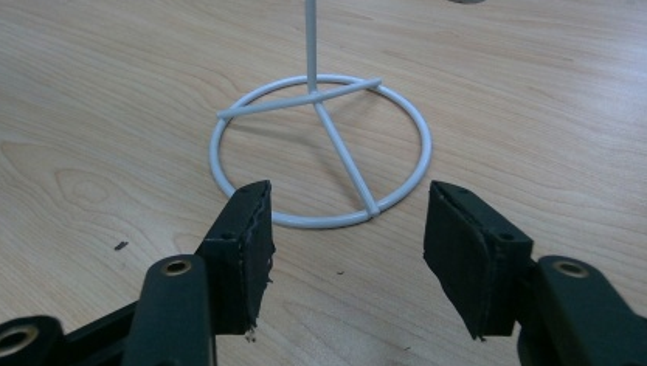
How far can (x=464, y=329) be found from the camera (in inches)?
5.36

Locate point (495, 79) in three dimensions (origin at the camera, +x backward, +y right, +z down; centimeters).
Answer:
(-25.4, 13.0, -7.8)

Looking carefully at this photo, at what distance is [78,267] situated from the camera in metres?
0.16

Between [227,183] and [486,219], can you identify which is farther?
[227,183]

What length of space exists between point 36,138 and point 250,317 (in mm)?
235

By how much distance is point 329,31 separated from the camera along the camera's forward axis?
0.31m

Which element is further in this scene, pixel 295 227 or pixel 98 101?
pixel 98 101

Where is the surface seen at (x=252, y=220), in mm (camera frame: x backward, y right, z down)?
(-78, -17, 9)

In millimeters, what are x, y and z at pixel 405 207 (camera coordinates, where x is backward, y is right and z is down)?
(-177, 43, 13)

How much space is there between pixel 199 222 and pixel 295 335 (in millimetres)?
77

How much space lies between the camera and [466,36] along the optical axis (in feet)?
0.99

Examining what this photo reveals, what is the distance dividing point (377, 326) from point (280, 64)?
0.706ft

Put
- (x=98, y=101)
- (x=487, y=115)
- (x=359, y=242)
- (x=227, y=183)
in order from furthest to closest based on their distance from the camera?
(x=98, y=101) > (x=487, y=115) > (x=227, y=183) > (x=359, y=242)

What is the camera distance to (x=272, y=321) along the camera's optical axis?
0.460 ft

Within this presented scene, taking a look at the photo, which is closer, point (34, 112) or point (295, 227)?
point (295, 227)

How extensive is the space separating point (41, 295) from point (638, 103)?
0.37 m

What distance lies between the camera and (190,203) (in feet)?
0.60

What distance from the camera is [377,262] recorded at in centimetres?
15.7

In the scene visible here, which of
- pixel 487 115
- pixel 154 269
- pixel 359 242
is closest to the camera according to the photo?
pixel 154 269

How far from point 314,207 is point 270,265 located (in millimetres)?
85

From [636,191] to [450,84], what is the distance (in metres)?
0.13

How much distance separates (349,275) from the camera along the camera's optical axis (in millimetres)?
153

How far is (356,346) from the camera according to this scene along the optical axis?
0.436ft
